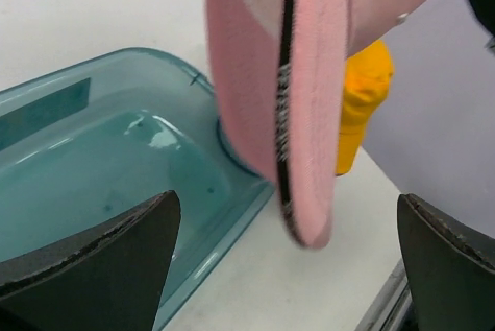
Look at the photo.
If the camera were level and pointing due south, would the translucent teal oval tray at <79, 143> be toward the west or east? Answer in JSON. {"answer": "east"}
In a selfie-style mirrored version of this photo, is the translucent teal oval tray at <79, 143> on the right side? Answer in JSON. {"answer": "yes"}
Coming at the yellow hat at <369, 74> from the side nearest the gripper: is that from the left or right in the image? Answer in JSON. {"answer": "left"}
If a tool sits on the right side of the yellow hat at <369, 74> in the camera's view and pushes it sideways, will the yellow hat at <369, 74> move away from the gripper? Answer in JSON. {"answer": "no"}
